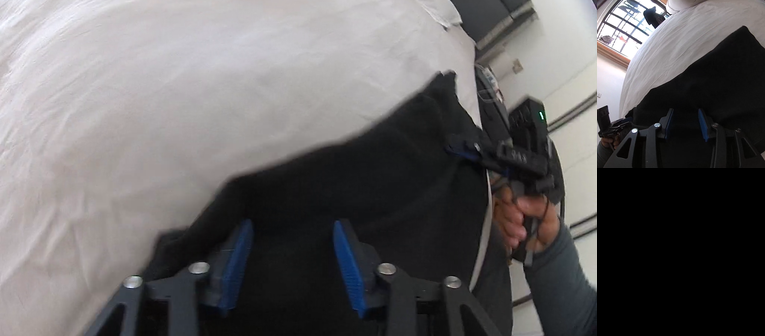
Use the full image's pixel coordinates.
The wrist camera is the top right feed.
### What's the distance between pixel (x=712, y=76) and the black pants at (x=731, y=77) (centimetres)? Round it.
3 cm

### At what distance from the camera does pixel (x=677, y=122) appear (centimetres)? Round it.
13 cm

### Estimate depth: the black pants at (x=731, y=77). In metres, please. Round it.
0.11 m

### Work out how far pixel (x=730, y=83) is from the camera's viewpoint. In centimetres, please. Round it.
11 cm

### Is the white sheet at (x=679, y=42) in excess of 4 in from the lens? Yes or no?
yes

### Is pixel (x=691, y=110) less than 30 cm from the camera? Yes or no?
yes

